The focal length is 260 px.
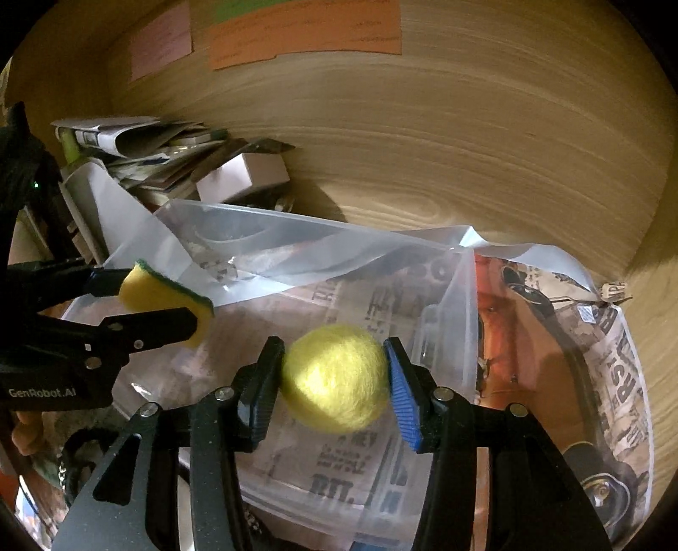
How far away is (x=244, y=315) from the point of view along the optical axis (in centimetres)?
21.0

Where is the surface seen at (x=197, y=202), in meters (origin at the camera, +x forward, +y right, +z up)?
(0.213, -0.126, 0.073)

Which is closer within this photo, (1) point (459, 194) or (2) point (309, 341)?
(2) point (309, 341)

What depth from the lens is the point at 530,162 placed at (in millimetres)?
167

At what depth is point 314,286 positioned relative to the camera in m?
0.229

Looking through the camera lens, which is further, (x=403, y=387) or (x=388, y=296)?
(x=388, y=296)

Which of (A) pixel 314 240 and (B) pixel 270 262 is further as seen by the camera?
(B) pixel 270 262

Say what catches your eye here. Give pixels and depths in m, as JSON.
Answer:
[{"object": "fuzzy yellow ball", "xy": [335, 379], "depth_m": 0.090}, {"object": "sponge", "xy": [163, 295], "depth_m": 0.128}]

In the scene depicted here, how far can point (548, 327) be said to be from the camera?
0.195 metres

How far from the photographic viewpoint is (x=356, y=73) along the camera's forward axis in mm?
177

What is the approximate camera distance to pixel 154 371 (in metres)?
0.172

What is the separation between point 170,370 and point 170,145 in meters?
0.236

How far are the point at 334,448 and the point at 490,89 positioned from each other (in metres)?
0.292

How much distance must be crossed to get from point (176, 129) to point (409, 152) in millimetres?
265

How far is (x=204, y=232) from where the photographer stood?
0.241 m

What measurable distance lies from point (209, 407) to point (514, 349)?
0.223 metres

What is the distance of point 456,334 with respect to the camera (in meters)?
0.126

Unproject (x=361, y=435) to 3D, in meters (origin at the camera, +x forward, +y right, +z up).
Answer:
(0.145, 0.018, -0.098)
